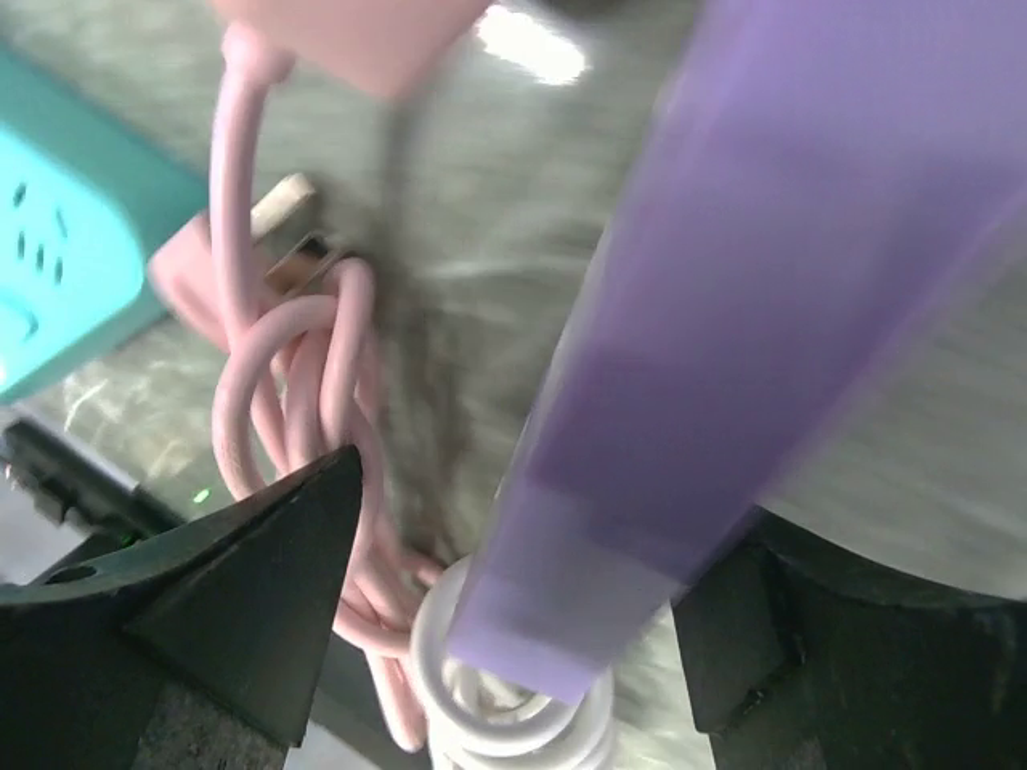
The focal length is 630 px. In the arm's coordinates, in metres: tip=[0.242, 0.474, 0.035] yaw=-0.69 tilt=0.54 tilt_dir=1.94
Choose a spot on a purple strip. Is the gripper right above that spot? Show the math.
Purple strip: pixel (828, 172)
Going straight down, the gripper lands at: (537, 417)
Offset right in the picture ≈ 0.054 m
Offset up in the picture ≈ 0.085 m
Picture right, in the arm's axes = (cos(yaw), sin(yaw)) = (cos(-0.69), sin(-0.69)) = (0.771, -0.637)
Picture up, in the arm's axes = (-sin(yaw), cos(yaw)) = (0.637, 0.771)
Move = offset right · picture right + offset up · picture up = 0.054 · (0.771, -0.637) + 0.085 · (0.637, 0.771) = (0.096, 0.031) m
New position = tip + move = (0.242, 0.474) + (0.096, 0.031) = (0.338, 0.505) m
Length of the move = √(0.096² + 0.031²) = 0.101 m
Lined up (within 0.02 m)? 0.101 ≥ 0.02, so no
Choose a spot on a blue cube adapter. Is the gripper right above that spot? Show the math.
Blue cube adapter: pixel (90, 196)
Going straight down, the gripper lands at: (537, 417)
Offset right in the picture ≈ -0.102 m
Offset up in the picture ≈ 0.052 m
Picture right, in the arm's axes = (cos(yaw), sin(yaw)) = (cos(-0.69), sin(-0.69)) = (0.771, -0.637)
Picture up, in the arm's axes = (-sin(yaw), cos(yaw)) = (0.637, 0.771)
Move = offset right · picture right + offset up · picture up = -0.102 · (0.771, -0.637) + 0.052 · (0.637, 0.771) = (-0.046, 0.105) m
New position = tip + move = (0.242, 0.474) + (-0.046, 0.105) = (0.196, 0.579) m
Length of the move = √((-0.046)² + 0.105²) = 0.115 m
Lined up (within 0.02 m)? 0.115 ≥ 0.02, so no
